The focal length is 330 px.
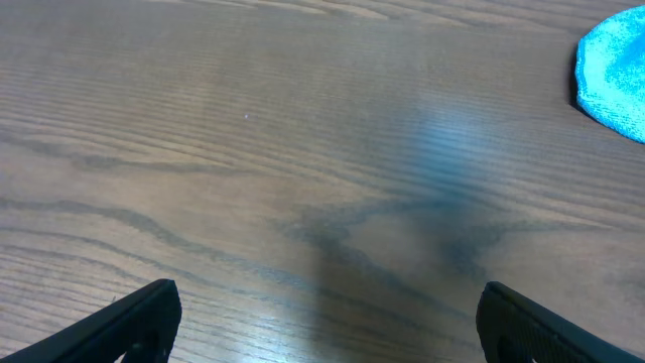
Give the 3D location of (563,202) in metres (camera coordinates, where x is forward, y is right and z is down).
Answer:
(0.224, 0.165, 0.014)

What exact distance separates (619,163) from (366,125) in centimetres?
18.4

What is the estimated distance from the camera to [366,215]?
0.760 feet

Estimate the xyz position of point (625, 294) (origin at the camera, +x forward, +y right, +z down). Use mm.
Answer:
(197, 182, 68)

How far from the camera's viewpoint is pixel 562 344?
0.060 m

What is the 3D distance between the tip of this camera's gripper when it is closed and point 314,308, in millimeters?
123

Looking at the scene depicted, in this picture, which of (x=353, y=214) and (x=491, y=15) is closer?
(x=353, y=214)

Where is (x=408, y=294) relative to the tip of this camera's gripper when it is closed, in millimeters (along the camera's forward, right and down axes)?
(112, 54, 38)

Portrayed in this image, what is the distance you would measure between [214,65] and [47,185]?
0.561 feet

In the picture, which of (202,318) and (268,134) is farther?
(268,134)

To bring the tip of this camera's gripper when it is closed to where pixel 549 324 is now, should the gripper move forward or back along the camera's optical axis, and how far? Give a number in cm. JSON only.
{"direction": "back", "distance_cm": 2.9}

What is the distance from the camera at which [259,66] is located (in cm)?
30.0

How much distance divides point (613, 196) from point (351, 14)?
26.3 centimetres

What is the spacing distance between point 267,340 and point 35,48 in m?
0.377

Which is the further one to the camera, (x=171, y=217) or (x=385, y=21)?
(x=385, y=21)

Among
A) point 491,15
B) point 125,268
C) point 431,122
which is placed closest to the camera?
point 125,268

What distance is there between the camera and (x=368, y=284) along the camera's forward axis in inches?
8.35

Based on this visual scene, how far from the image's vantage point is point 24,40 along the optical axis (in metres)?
0.341

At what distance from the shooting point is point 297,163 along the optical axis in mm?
254

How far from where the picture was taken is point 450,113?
26.2 centimetres

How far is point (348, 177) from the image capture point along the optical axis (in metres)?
0.245

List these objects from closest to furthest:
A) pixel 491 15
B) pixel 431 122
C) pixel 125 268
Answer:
pixel 125 268 → pixel 431 122 → pixel 491 15

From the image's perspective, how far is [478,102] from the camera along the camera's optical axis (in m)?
0.264

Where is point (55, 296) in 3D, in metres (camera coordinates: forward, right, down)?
(0.225, -0.187, 0.080)

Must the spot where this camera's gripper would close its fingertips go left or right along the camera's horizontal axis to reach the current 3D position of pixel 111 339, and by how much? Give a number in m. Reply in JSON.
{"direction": "left", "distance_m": 0.044}

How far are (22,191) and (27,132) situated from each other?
0.199ft

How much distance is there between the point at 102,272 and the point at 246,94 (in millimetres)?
177
